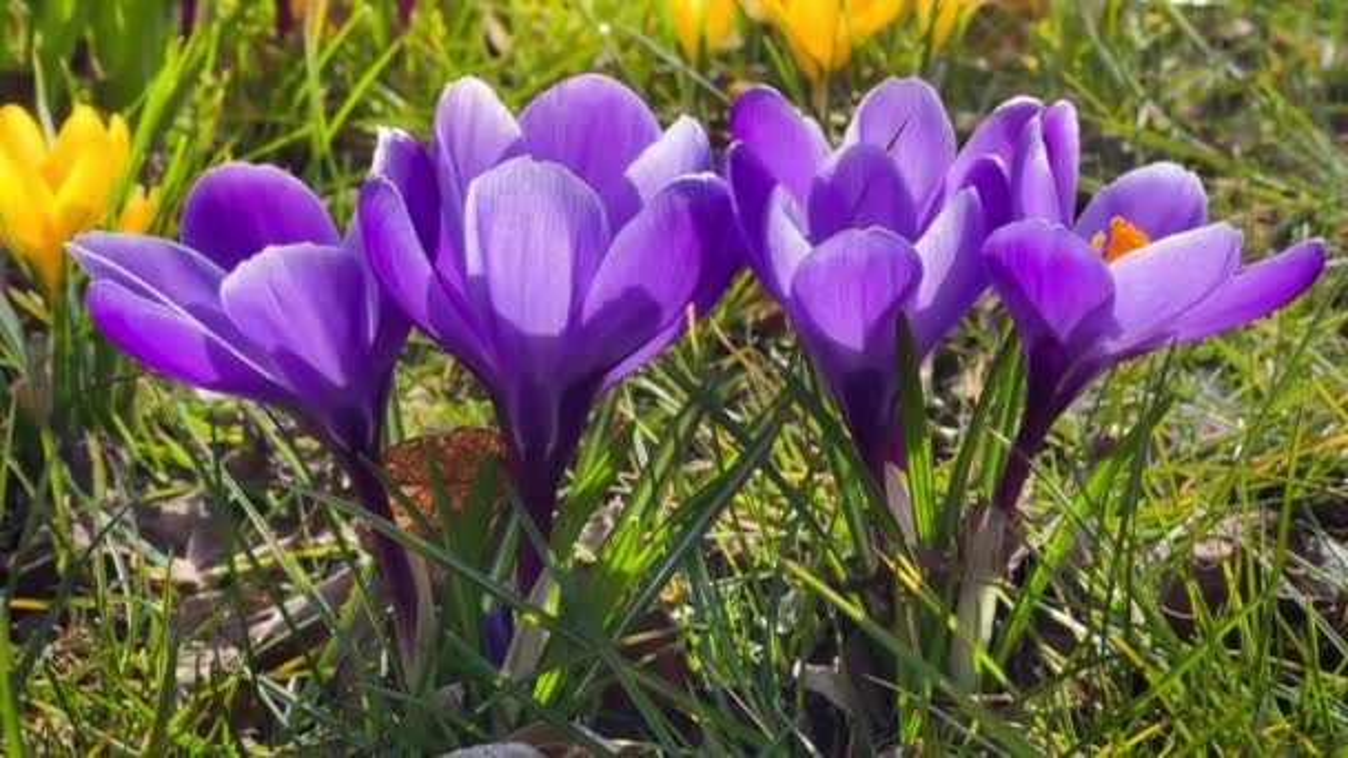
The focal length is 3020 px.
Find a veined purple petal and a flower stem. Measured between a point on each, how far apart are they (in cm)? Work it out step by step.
Veined purple petal: pixel (856, 326), depth ≈ 44.5 cm
Flower stem: pixel (395, 570), depth ≈ 46.3 cm
Difference across the image ≈ 7.9 cm
Depth difference = 46.3 - 44.5 = 1.8 cm
Straight-line distance = √(difference across the image² + depth difference²) = √(7.9² + 1.8²) = 8.1 cm
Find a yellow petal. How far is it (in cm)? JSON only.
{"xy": [83, 196], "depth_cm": 56.7}
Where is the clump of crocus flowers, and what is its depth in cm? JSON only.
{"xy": [657, 251], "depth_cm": 43.0}
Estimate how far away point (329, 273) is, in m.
0.434
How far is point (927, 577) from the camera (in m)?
0.467
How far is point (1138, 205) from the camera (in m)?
0.470
